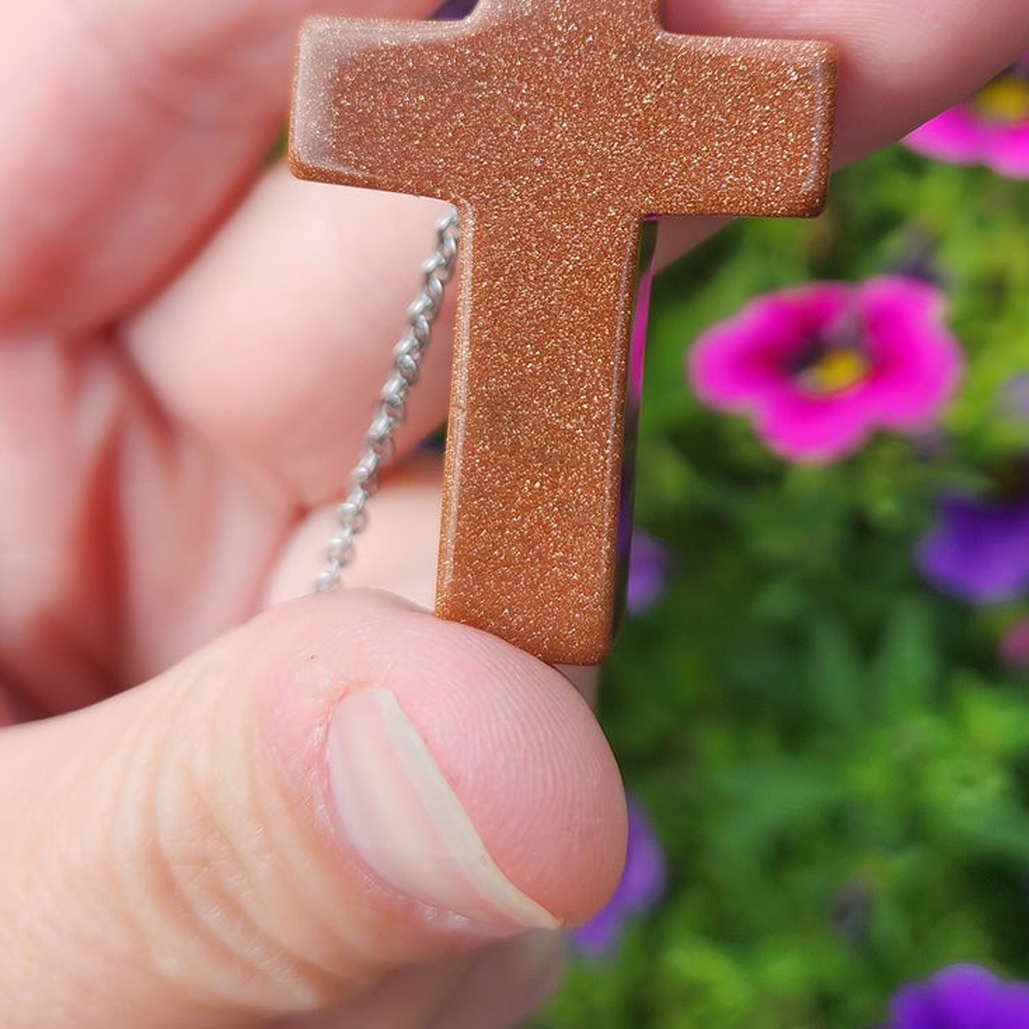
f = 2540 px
So how far away from us is the magenta petunia seen at 832,365 in this picture? Tell me briefly.
The estimated depth of the magenta petunia seen at 832,365 from the camera is 0.230 metres.

Taking 0.4 metres as the threshold, is pixel 268,303 beyond it from the camera?
No.

How far does the camera sit from pixel 135,767? Tell me briefly.
The depth of pixel 135,767 is 0.162 metres.

